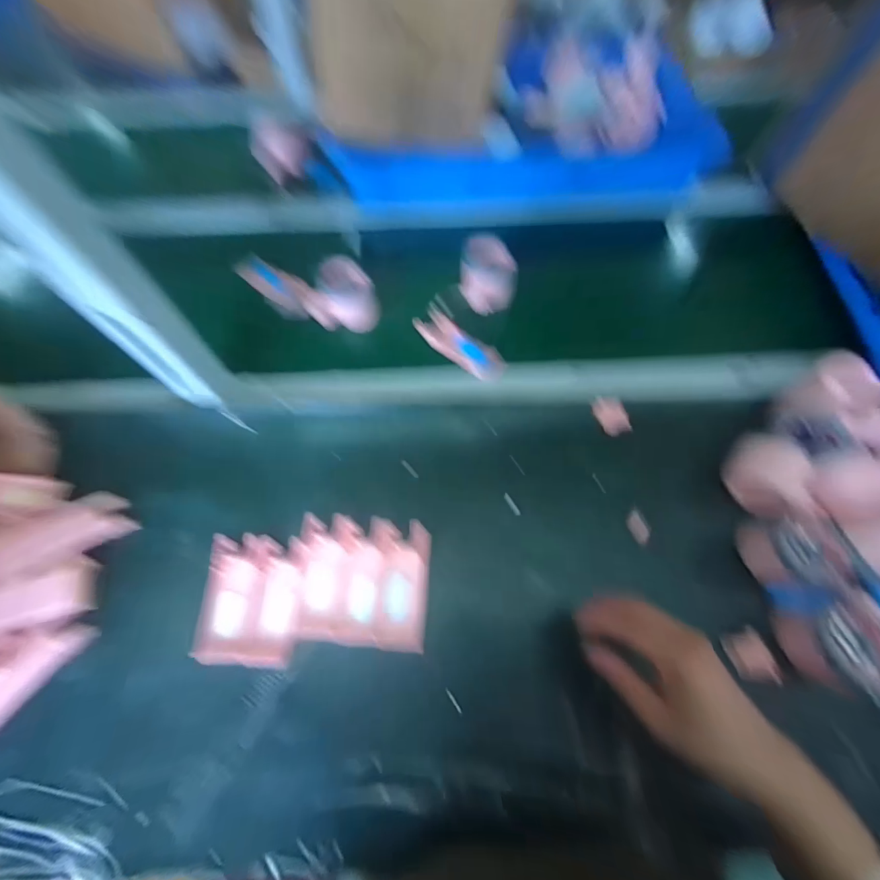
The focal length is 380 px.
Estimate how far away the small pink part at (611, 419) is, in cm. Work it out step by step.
Edge pixels: (601, 397), (621, 435)
Actual span ≈ 4.9 cm
Span in the image = sqrt((621 - 601)^2 + (435 - 397)^2) = 43 px
Distance from the camera = focal length * actual span / span in the image = 380 * 4.9 / 43 = 43.3 cm
